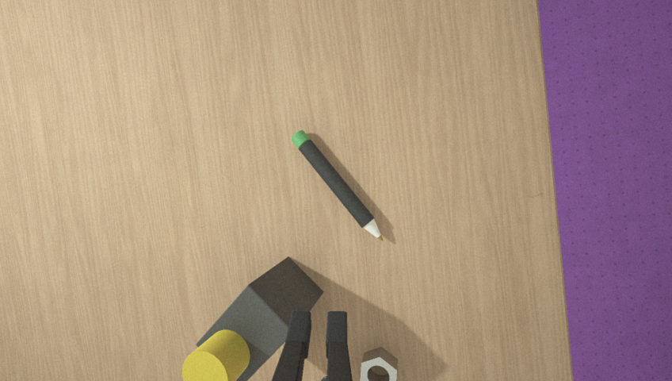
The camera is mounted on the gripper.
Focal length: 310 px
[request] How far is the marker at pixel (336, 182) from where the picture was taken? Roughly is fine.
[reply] 28 cm.
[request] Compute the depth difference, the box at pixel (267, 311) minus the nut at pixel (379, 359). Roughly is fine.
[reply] -5 cm.
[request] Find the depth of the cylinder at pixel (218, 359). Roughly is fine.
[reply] 21 cm.
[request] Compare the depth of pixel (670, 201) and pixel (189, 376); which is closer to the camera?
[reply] Pixel (189, 376).
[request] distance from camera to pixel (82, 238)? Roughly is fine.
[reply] 38 cm.
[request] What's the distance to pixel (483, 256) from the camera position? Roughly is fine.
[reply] 27 cm.
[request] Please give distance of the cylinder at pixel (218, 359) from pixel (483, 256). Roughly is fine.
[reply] 22 cm.
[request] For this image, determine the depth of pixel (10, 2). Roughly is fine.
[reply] 38 cm.
